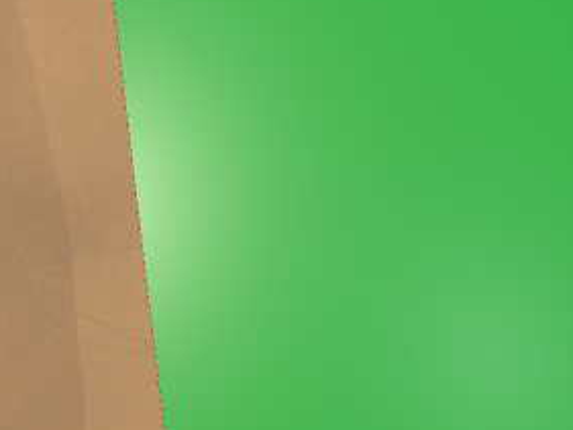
The distance between the lens and point (390,369) is 7.6 in.
The estimated distance from point (335,400) to point (380,296) is 0.8 in.
The distance of point (239,329) from point (390,369) is about 1.0 in.
